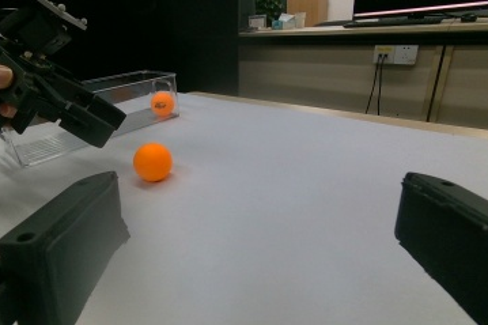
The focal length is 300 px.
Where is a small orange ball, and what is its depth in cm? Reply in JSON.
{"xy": [162, 99], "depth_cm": 47.7}
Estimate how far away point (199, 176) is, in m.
0.31
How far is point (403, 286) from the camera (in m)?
0.17
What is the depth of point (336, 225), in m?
0.23
